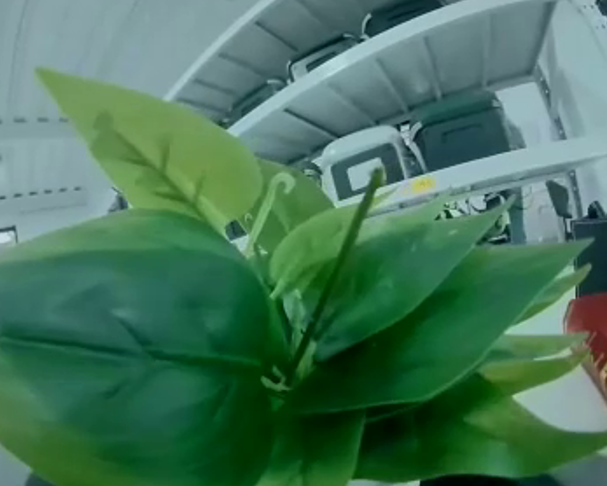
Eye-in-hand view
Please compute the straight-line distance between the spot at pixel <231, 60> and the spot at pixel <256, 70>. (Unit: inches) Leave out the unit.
6.2
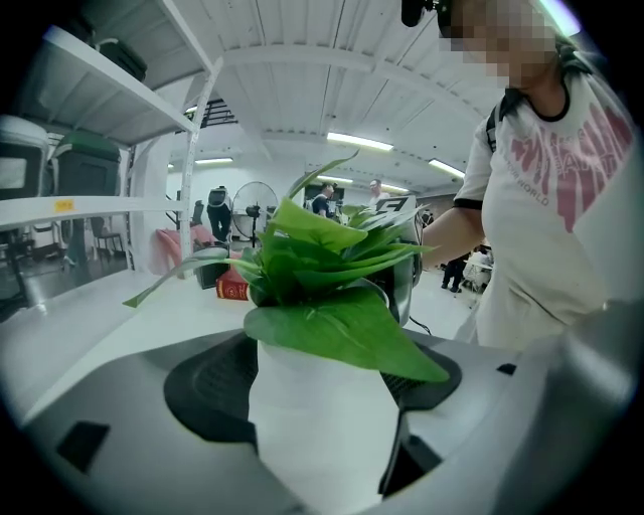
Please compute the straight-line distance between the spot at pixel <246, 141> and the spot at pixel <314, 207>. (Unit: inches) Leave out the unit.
119.2
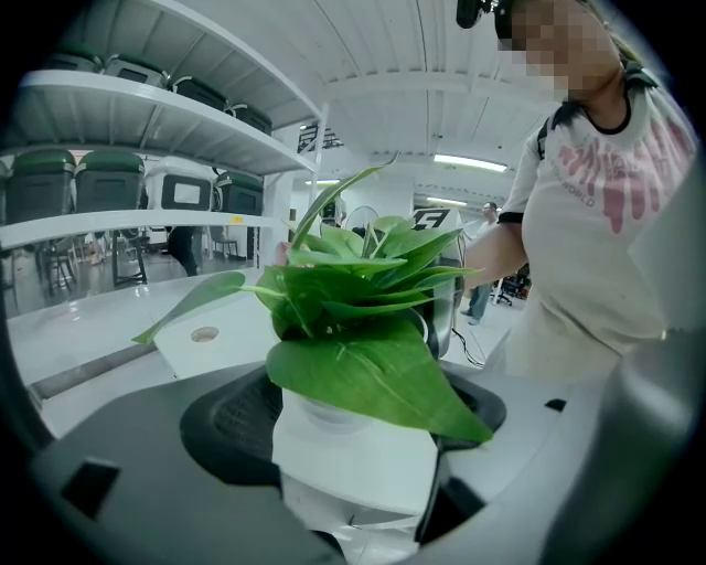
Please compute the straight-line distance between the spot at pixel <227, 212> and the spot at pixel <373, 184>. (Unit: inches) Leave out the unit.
187.0
